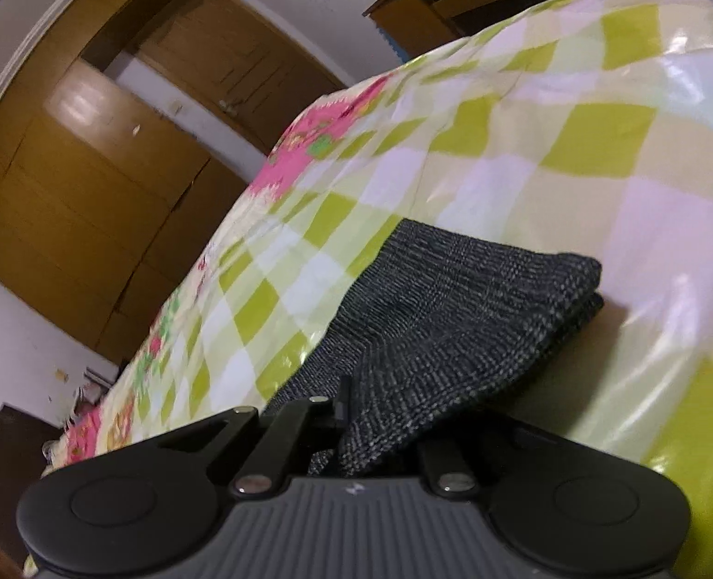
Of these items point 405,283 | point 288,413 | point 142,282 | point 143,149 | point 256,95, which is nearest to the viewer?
point 288,413

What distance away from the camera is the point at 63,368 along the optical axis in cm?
167.8

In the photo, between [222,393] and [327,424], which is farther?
[222,393]

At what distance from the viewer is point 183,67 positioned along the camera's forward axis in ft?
6.798

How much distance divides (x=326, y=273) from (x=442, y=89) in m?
0.220

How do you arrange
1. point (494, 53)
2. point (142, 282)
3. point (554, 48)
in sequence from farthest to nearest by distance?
point (142, 282)
point (494, 53)
point (554, 48)

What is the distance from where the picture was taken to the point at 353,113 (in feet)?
1.904

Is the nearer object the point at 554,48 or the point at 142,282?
the point at 554,48

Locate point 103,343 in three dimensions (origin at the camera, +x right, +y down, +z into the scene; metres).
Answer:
(-1.863, 0.383, 2.026)

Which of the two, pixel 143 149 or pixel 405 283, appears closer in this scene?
pixel 405 283

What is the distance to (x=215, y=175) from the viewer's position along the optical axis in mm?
2066

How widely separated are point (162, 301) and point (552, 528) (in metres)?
2.525

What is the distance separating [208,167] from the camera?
6.674 ft

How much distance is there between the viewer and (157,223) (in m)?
1.995

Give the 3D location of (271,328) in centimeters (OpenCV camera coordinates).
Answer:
(-7.2, 3.3, 28.6)

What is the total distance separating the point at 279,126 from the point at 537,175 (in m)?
2.807

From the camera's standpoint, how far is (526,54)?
8.32 inches

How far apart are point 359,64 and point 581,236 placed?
301.3 cm

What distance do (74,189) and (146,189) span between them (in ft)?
1.848

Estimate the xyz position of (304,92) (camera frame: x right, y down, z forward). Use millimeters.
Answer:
(-424, -1649, 2530)

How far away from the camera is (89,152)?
5.388 feet

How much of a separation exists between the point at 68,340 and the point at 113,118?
5.403 ft

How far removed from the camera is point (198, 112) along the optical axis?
2249 millimetres
